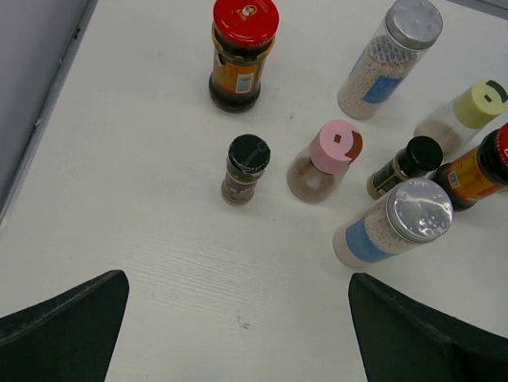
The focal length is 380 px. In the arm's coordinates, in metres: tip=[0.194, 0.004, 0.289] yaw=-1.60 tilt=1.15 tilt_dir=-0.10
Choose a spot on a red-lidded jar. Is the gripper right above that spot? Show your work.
Red-lidded jar: pixel (246, 23)
Going straight down, the gripper lands at: (209, 316)
Offset right in the image ~ 0.021 m
Offset up in the image ~ 0.266 m
Image right, in the arm's axes = (cos(yaw), sin(yaw)) = (cos(-1.60), sin(-1.60)) = (-0.029, -1.000)
Image up, in the arm's axes = (-sin(yaw), cos(yaw)) = (1.000, -0.029)
Move = offset right * image right + offset up * image up = 0.021 * (-0.029, -1.000) + 0.266 * (1.000, -0.029) = (0.265, -0.029) m
New position = tip + move = (0.194, 0.004) + (0.265, -0.029) = (0.459, -0.025) m
Length of the move = sqrt(0.265**2 + (-0.029)**2) = 0.267 m
Lined up (within 0.02 m)? 0.267 >= 0.02, so no
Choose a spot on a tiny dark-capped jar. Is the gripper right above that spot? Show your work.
Tiny dark-capped jar: pixel (421, 156)
Going straight down, the gripper lands at: (209, 316)
Offset right in the image ~ 0.209 m
Offset up in the image ~ 0.156 m
Image right, in the arm's axes = (cos(yaw), sin(yaw)) = (cos(-1.60), sin(-1.60)) = (-0.029, -1.000)
Image up, in the arm's axes = (-sin(yaw), cos(yaw)) = (1.000, -0.029)
Move = offset right * image right + offset up * image up = 0.209 * (-0.029, -1.000) + 0.156 * (1.000, -0.029) = (0.150, -0.214) m
New position = tip + move = (0.194, 0.004) + (0.150, -0.214) = (0.344, -0.210) m
Length of the move = sqrt(0.150**2 + (-0.214)**2) = 0.261 m
Lined up (within 0.02 m)? 0.261 >= 0.02, so no
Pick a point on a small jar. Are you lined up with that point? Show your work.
Small jar: pixel (316, 172)
Going straight down, the gripper lands at: (209, 316)
Offset right in the image ~ 0.108 m
Offset up in the image ~ 0.148 m
Image right, in the arm's axes = (cos(yaw), sin(yaw)) = (cos(-1.60), sin(-1.60)) = (-0.029, -1.000)
Image up, in the arm's axes = (-sin(yaw), cos(yaw)) = (1.000, -0.029)
Move = offset right * image right + offset up * image up = 0.108 * (-0.029, -1.000) + 0.148 * (1.000, -0.029) = (0.145, -0.112) m
New position = tip + move = (0.194, 0.004) + (0.145, -0.112) = (0.339, -0.108) m
Length of the move = sqrt(0.145**2 + (-0.112)**2) = 0.183 m
Lined up (within 0.02 m)? 0.183 >= 0.02, so no
